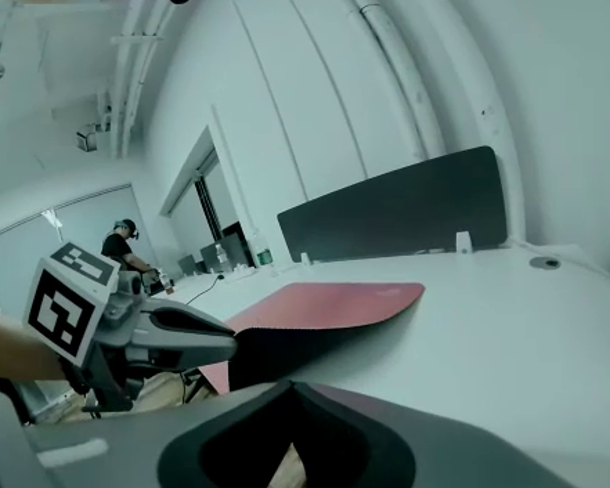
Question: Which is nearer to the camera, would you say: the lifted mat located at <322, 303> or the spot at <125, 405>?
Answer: Looks like the spot at <125, 405>.

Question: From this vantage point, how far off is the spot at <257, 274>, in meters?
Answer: It's 1.051 m away.

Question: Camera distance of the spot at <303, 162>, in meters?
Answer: Roughly 0.908 m from the viewpoint.

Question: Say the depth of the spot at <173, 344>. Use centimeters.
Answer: 14.5 cm, roughly.

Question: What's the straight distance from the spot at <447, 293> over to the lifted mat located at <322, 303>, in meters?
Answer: The distance is about 0.259 m.

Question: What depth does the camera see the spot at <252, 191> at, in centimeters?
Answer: Close to 118.0 cm.

